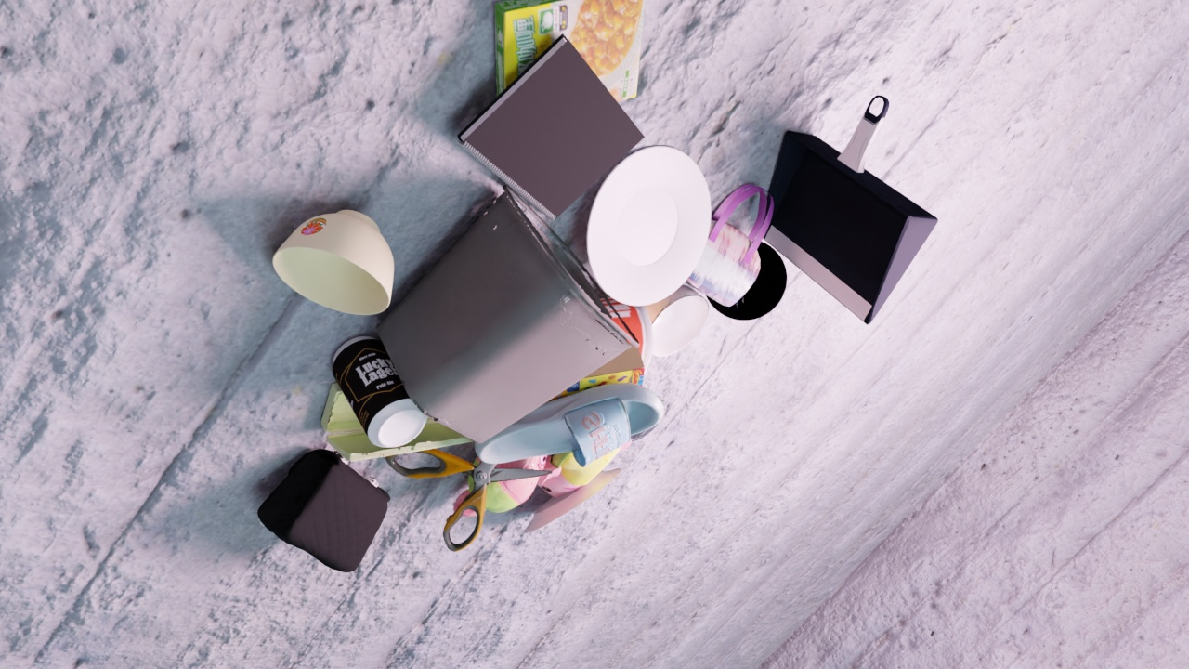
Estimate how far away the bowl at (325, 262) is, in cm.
85.7
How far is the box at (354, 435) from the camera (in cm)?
107.2
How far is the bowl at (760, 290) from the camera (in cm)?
129.3
